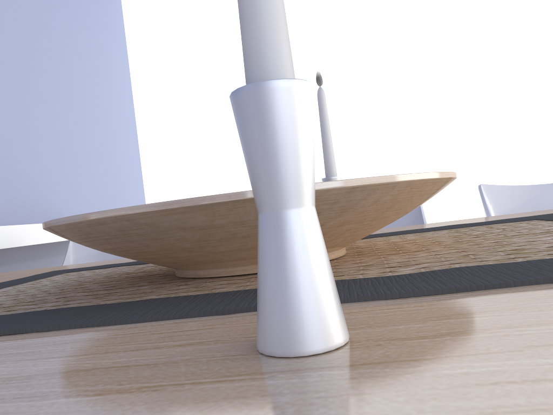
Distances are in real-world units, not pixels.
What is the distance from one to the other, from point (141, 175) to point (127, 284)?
9.47 ft

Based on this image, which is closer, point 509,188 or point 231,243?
point 231,243

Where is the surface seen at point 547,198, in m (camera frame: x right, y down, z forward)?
(0.73, -0.02, 1.29)

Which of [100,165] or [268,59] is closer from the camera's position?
[268,59]

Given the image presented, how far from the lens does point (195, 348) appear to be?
0.25 m

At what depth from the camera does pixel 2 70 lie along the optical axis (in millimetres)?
2061

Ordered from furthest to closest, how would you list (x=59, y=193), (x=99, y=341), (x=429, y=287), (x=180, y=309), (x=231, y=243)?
(x=59, y=193) → (x=231, y=243) → (x=180, y=309) → (x=429, y=287) → (x=99, y=341)

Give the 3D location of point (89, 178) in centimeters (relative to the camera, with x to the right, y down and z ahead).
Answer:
(-103, -16, 265)

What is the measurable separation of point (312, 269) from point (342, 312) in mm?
28

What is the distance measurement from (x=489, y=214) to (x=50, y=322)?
3.65 feet

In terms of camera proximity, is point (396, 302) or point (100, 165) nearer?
point (396, 302)

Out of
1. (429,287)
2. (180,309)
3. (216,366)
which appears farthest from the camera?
(180,309)

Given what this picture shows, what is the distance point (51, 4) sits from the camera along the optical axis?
2.49m

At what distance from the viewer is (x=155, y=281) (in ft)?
1.85

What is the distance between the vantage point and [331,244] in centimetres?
50

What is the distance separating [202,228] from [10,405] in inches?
8.8

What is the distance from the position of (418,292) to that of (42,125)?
237cm

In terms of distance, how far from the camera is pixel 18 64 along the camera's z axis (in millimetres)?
2172

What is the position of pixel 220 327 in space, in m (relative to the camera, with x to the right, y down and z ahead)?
(-0.03, 0.07, 0.29)

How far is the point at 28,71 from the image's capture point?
88.2 inches

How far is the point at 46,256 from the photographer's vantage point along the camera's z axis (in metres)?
2.20

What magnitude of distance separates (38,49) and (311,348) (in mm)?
2566

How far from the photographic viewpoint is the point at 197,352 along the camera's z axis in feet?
0.78
